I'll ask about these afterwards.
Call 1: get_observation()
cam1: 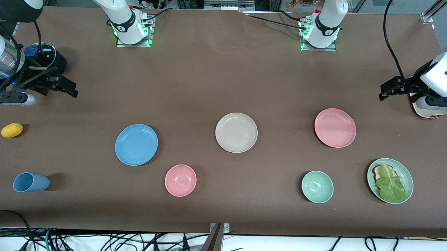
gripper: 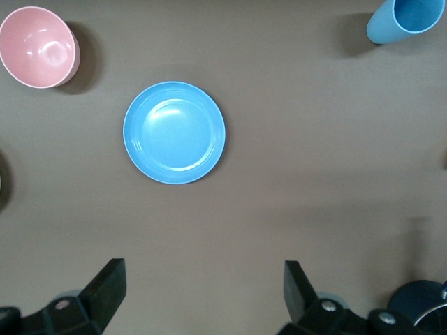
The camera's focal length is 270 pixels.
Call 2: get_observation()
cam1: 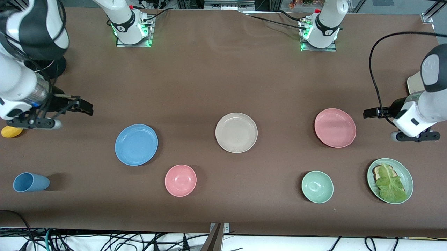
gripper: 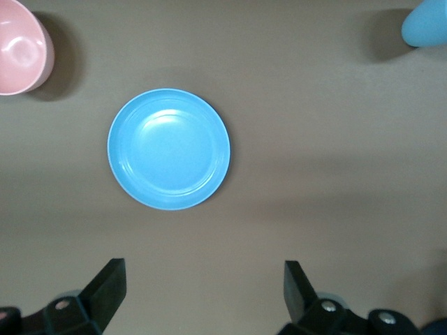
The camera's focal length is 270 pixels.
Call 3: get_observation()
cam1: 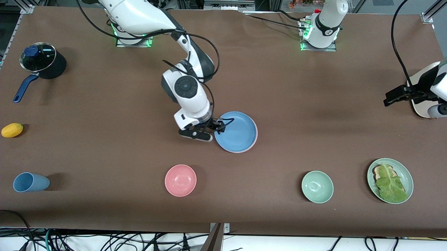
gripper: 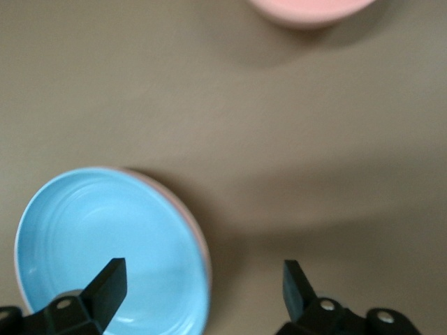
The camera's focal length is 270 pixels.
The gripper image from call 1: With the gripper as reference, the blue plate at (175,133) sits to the left.
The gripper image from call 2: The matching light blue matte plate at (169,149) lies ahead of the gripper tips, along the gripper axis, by 30 cm.
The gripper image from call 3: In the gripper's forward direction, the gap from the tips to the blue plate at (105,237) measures 10 cm.
